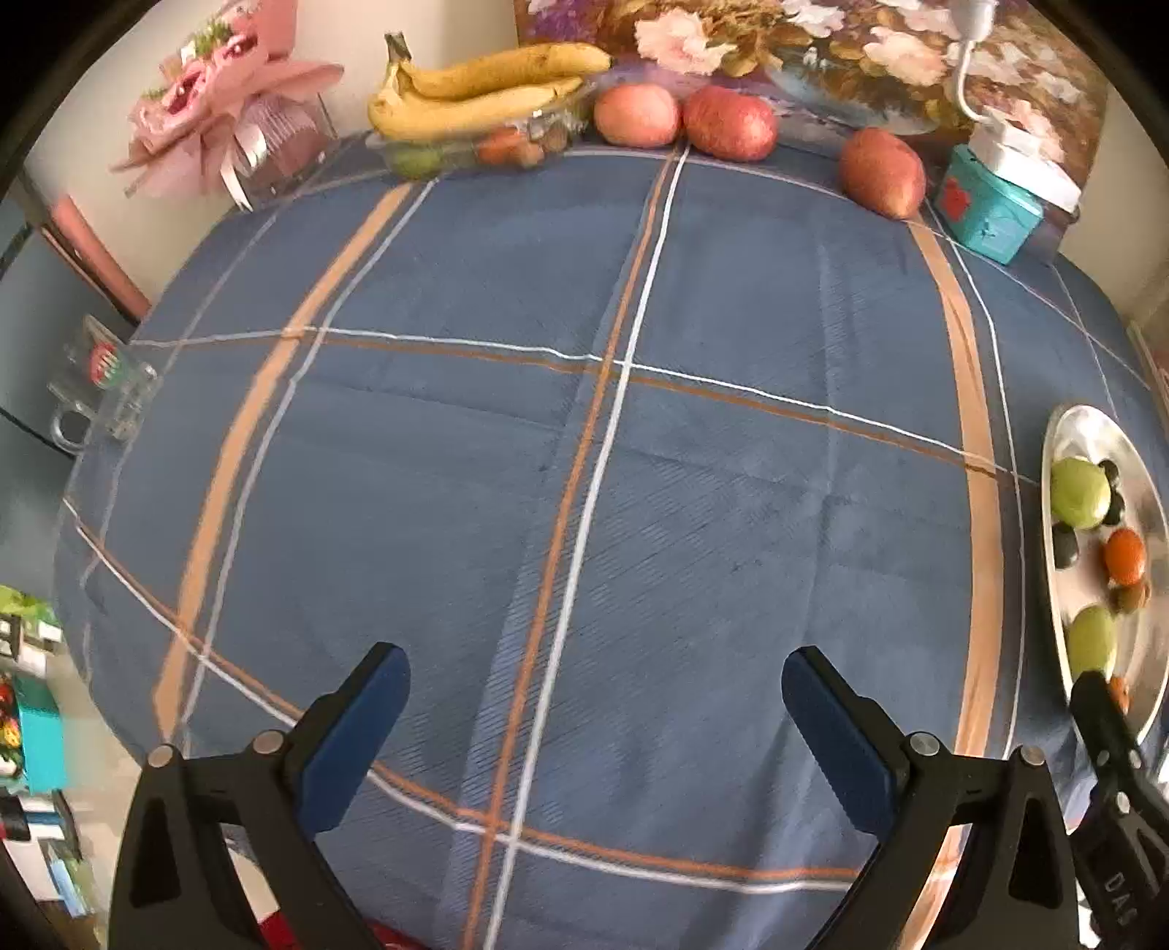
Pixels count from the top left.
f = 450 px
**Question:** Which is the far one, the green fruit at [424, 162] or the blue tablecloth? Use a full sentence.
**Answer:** Between the green fruit at [424, 162] and the blue tablecloth, the more distant from the lens is the green fruit.

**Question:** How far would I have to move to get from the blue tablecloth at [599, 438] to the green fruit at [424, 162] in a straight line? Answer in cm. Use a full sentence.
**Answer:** From the blue tablecloth at [599, 438] to the green fruit at [424, 162] it is 30.7 centimeters.

